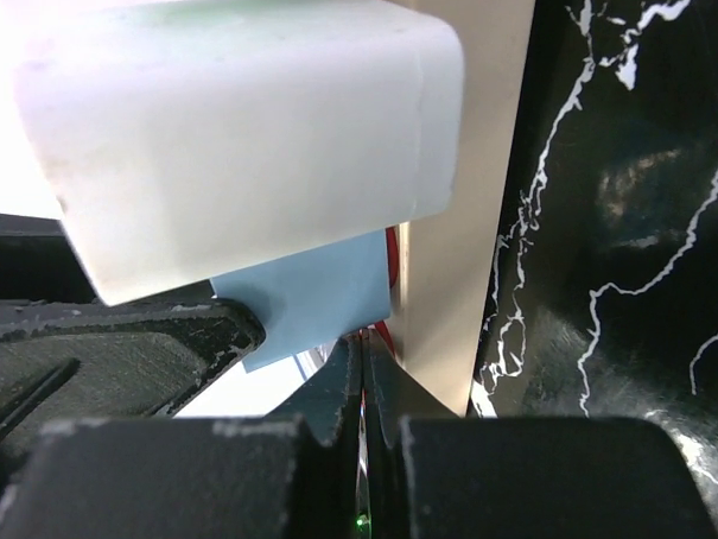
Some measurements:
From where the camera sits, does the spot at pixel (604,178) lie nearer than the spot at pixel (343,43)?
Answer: No.
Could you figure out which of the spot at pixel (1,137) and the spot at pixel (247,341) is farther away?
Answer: The spot at pixel (1,137).
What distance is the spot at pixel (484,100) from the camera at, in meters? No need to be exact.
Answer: Approx. 0.09 meters.
